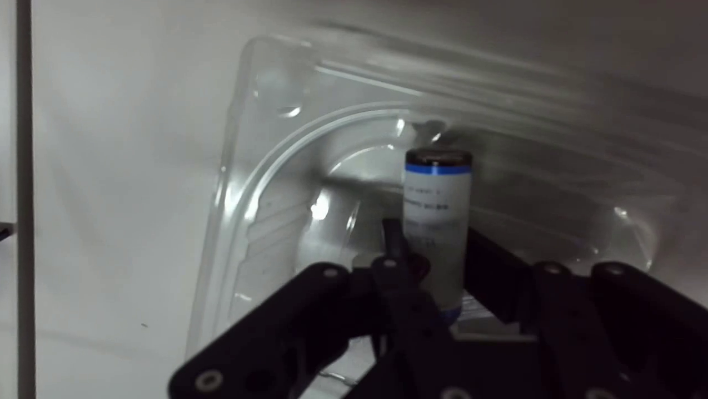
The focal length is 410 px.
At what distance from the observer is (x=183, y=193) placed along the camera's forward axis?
0.609 ft

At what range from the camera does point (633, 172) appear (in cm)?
16.2

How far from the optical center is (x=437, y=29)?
160mm

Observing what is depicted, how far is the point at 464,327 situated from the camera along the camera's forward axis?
184 mm

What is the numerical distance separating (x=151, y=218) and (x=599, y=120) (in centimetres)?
19.7

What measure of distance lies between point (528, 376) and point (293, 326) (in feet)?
0.173

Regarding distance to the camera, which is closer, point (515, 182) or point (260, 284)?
point (515, 182)

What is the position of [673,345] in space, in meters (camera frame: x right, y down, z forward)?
(0.076, 0.035, 0.096)

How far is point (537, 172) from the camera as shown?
0.546ft

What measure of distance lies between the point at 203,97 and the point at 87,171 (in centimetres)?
6.7

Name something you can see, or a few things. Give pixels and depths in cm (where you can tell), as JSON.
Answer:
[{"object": "vial", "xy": [437, 211], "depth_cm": 14.2}, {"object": "clear box", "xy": [280, 147]}]

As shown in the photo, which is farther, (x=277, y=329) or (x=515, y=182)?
(x=515, y=182)

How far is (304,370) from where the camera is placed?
0.108 metres

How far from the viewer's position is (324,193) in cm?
17.9

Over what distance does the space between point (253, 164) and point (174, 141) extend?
37 mm

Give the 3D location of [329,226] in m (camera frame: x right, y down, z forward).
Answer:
(-0.011, 0.012, 0.181)

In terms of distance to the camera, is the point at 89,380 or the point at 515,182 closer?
the point at 515,182

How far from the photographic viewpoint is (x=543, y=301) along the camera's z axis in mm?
101
